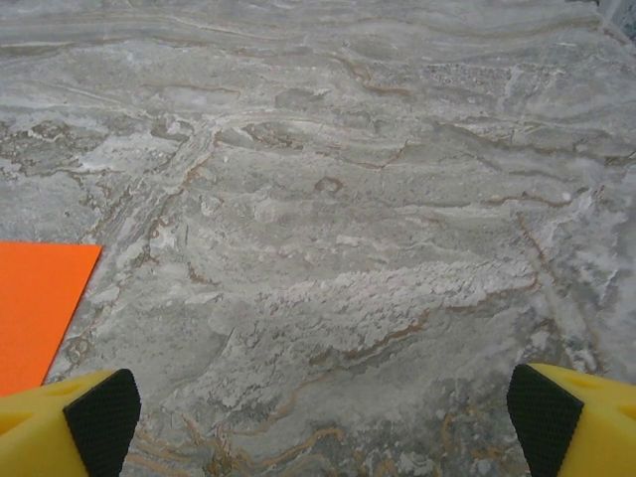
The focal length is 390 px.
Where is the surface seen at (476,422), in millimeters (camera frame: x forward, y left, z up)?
(141, -58, -67)

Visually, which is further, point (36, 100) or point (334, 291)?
point (36, 100)

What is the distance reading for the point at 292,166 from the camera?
21.6cm

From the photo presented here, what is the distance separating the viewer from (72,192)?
0.206m

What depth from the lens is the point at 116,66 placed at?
10.79 inches

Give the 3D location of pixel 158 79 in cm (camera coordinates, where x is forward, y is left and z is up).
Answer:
(26.5, 11.1, 11.0)

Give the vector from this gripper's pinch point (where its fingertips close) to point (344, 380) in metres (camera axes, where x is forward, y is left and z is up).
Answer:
(0.057, -0.009, -0.019)

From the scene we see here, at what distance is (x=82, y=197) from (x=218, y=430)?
0.143m

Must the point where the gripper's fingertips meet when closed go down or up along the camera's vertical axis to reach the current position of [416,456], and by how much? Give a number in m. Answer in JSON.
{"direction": "down", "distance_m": 0.041}

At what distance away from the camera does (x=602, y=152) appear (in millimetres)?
221

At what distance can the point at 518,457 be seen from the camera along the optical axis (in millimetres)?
135

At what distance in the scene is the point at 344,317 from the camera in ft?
0.542

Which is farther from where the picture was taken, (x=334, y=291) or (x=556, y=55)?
(x=556, y=55)

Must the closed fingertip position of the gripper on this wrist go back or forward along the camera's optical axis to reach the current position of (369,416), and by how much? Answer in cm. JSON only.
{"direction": "forward", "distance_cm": 5.0}

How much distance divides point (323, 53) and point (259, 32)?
58mm

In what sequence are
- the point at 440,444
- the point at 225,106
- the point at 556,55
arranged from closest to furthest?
the point at 440,444 → the point at 225,106 → the point at 556,55

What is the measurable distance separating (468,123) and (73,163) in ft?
0.766

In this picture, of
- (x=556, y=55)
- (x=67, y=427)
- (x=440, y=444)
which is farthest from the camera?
(x=556, y=55)

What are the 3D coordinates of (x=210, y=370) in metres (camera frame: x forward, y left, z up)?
(0.153, 0.043, -0.052)

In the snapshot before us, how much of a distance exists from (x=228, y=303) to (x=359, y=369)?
6.2cm

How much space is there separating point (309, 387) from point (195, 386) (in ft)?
0.145

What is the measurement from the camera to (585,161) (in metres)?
0.217

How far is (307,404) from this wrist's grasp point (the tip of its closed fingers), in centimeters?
5.9

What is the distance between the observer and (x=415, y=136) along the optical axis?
0.754 feet

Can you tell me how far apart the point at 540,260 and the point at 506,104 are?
4.64 inches

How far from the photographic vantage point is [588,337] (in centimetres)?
15.9

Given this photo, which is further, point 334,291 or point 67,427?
point 334,291
